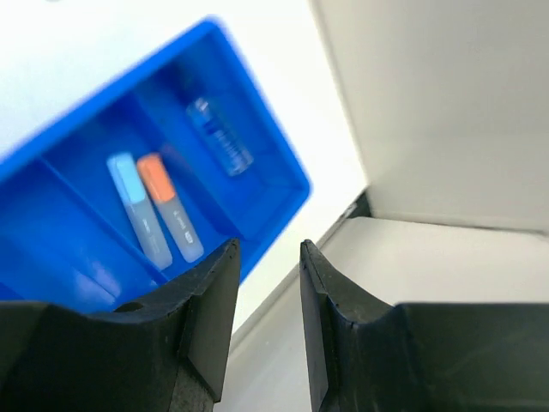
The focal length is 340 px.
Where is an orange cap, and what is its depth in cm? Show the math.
Pixel: (151, 169)
Edges: (145, 156), (166, 201)
Apparent size = sqrt((166 - 145)^2 + (201 - 156)^2) = 50 px
Actual size ≈ 4.6 cm
Depth = focal length * actual size / apparent size = 340 * 4.6 / 50 = 31.3 cm
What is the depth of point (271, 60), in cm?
42.6
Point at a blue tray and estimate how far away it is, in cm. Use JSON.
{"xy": [71, 253], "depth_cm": 29.2}
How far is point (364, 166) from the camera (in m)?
0.579
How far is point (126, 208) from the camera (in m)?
0.307
